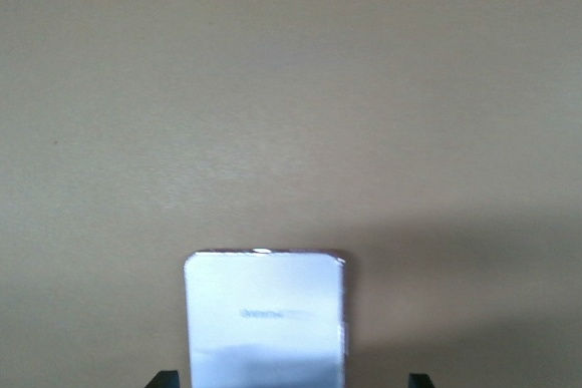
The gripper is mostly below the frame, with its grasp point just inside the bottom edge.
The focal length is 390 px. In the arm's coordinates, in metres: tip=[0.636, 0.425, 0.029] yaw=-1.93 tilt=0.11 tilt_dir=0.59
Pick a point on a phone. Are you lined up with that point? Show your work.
Phone: at (266, 323)
Spot straight below the gripper: (302, 370)
Offset right in the image ≈ -0.017 m
Offset up in the image ≈ 0.022 m
Image right, in the arm's axes = (cos(yaw), sin(yaw)) = (cos(-1.93), sin(-1.93)) = (-0.352, -0.936)
Image up, in the arm's axes = (-sin(yaw), cos(yaw)) = (0.936, -0.352)
Move = offset right × image right + offset up × image up = -0.017 × (-0.352, -0.936) + 0.022 × (0.936, -0.352) = (0.027, 0.008) m
New position = tip + move = (0.636, 0.425) + (0.027, 0.008) = (0.663, 0.433) m
Length of the move = √(0.027² + 0.008²) = 0.028 m
Lined up (within 0.02 m)? 0.028 ≥ 0.02, so no
